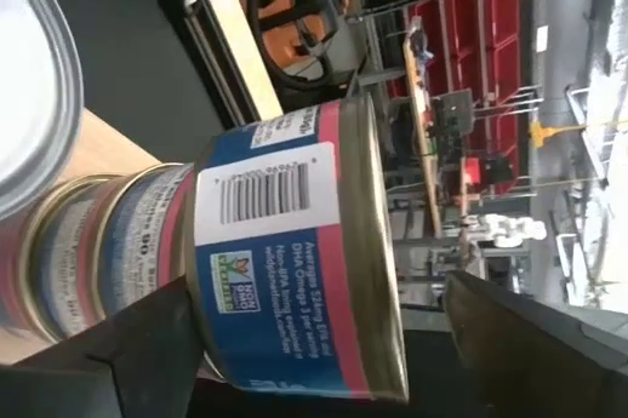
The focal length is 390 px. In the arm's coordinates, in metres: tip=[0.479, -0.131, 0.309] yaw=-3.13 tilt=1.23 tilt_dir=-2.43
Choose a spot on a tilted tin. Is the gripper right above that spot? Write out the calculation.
Tilted tin: at (291, 242)
Going straight down, the gripper lands at: (1, 303)
Offset right in the image ≈ -0.027 m, ignoring height (the point only appears right of the landing spot because of the viewpoint)
Offset up in the image ≈ 0.006 m
Image right, in the arm's axes = (cos(yaw), sin(yaw)) = (cos(-3.13), sin(-3.13)) = (-1.000, -0.012)
Image up, in the arm's axes = (-sin(yaw), cos(yaw)) = (0.012, -1.000)
Move = offset right × image right + offset up × image up = -0.027 × (-1.000, -0.012) + 0.006 × (0.012, -1.000) = (0.027, -0.006) m
Goal = tip + move = (0.479, -0.131) + (0.027, -0.006) = (0.506, -0.137) m
Distance to move = √(0.027² + (-0.006)²) = 0.028 m
Lined up (within 0.02 m)? 0.028 ≥ 0.02, so no
